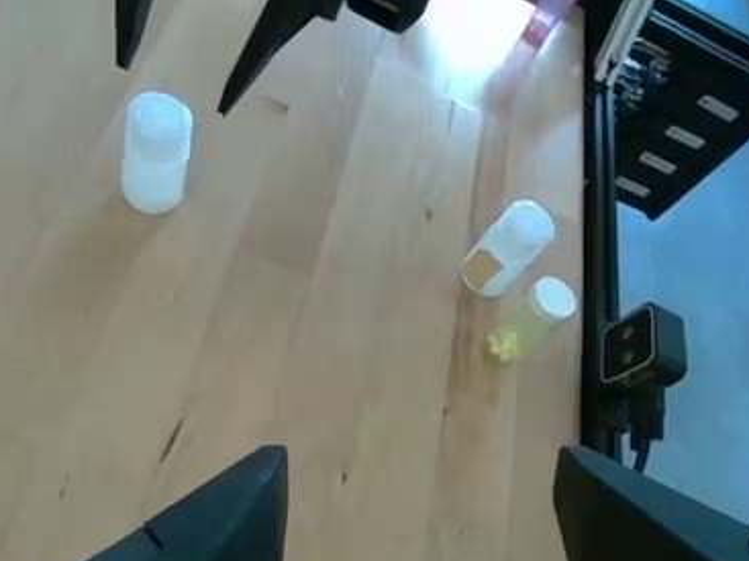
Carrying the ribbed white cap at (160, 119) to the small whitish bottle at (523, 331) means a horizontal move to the right in the frame.
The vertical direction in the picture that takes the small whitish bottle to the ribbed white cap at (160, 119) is up.
